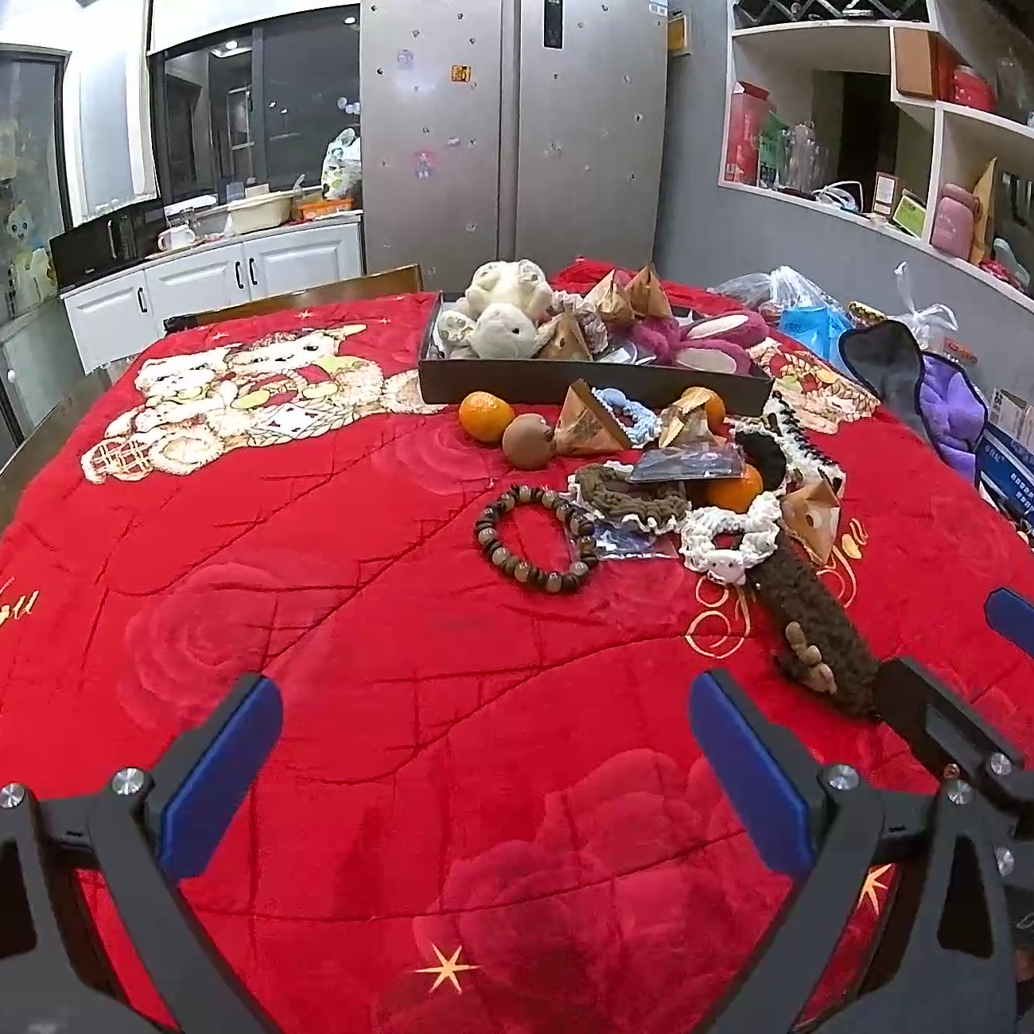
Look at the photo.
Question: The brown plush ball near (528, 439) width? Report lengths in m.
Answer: 0.032m.

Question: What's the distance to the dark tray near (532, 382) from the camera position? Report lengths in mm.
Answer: 374mm.

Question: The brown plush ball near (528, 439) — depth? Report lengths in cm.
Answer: 30.5cm.

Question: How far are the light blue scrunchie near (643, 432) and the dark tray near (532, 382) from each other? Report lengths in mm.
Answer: 97mm.

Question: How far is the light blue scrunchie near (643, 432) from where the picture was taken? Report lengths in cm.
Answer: 33.6cm.

